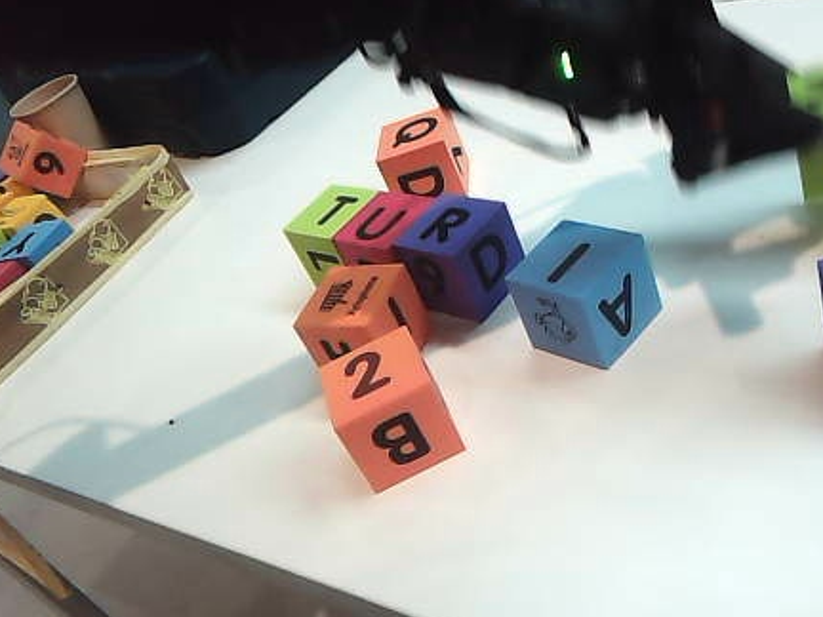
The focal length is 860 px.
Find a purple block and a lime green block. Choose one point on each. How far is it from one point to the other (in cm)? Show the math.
Purple block: at (463, 254), depth ≈ 47.3 cm
Lime green block: at (328, 223), depth ≈ 54.9 cm
Gap in the image plane ≈ 8.7 cm
Depth gap = 54.9 - 47.3 = 7.6 cm
Straight-line distance = sqrt(gap in the image plane^2 + depth gap^2) = sqrt(8.7^2 + 7.6^2) = 11.6 cm
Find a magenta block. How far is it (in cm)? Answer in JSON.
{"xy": [381, 227], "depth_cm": 52.1}
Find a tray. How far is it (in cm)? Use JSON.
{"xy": [73, 258], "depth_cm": 70.4}
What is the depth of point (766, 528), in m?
0.34
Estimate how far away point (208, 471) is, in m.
0.49
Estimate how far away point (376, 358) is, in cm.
42.7
